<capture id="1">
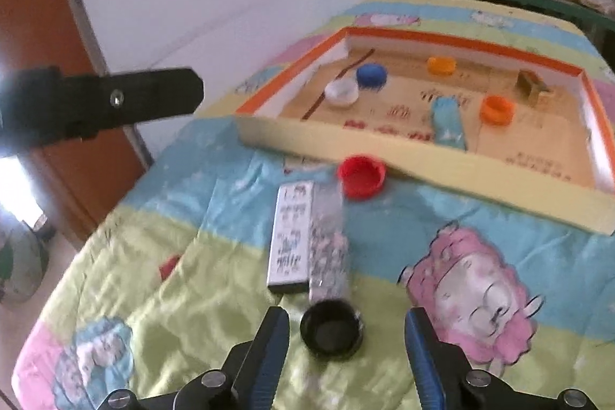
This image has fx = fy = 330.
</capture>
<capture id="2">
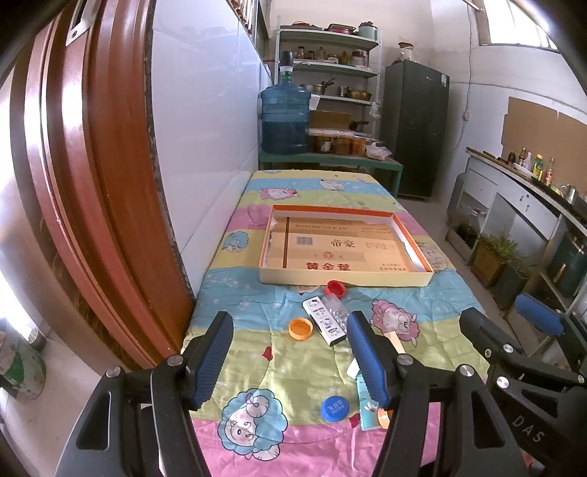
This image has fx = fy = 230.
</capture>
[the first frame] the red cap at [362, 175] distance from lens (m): 0.217
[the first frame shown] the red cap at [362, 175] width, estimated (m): 0.031
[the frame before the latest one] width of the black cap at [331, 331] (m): 0.030
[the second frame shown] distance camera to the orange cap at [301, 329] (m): 0.281
